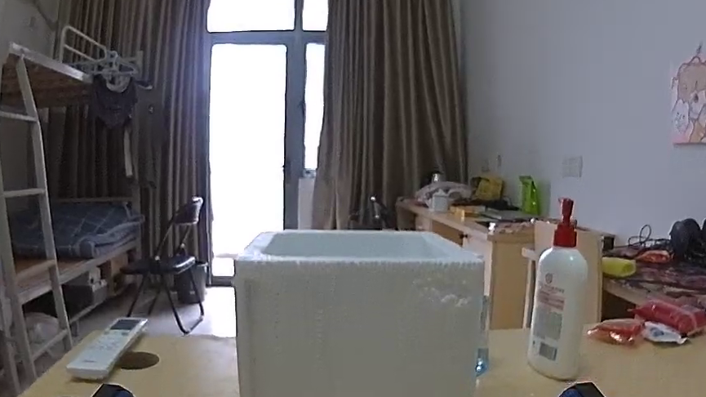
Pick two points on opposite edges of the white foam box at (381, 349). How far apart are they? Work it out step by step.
Actual size ≈ 16.8 cm
Opposite edges: (237, 349), (477, 349)
Size in pixels = 477 − 237 = 240 px
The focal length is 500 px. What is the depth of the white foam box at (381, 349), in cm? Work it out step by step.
Distance from the camera = focal length × actual size ÷ size in pixels = 500 × 16.8 ÷ 240 = 35.0 cm
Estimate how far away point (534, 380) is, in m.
0.513
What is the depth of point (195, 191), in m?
3.688
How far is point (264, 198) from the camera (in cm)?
392.2
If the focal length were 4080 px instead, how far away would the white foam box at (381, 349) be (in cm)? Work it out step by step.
Distance from the camera = focal length × actual size ÷ size in pixels = 4080 × 16.8 ÷ 240 = 285.6 cm
